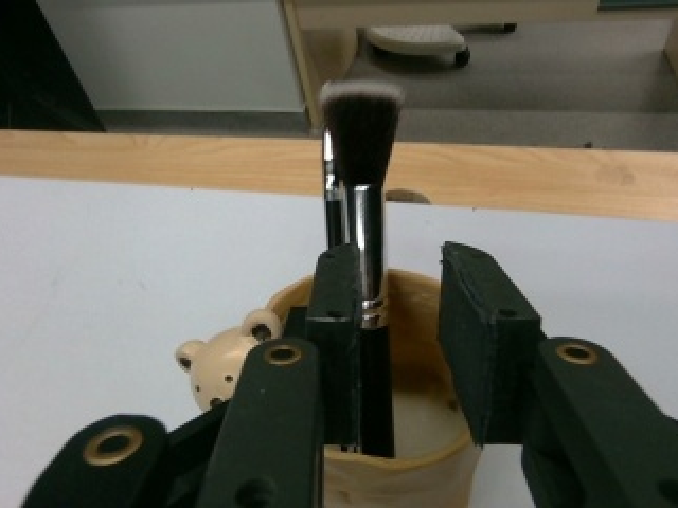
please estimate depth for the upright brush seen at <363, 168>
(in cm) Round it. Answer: approx. 13 cm
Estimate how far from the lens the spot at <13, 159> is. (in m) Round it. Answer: approx. 0.45 m
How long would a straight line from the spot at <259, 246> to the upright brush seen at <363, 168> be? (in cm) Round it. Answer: approx. 17 cm
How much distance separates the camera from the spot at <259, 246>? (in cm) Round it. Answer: approx. 29 cm
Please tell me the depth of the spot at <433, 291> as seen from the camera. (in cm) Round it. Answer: approx. 15 cm
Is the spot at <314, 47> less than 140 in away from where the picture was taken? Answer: yes
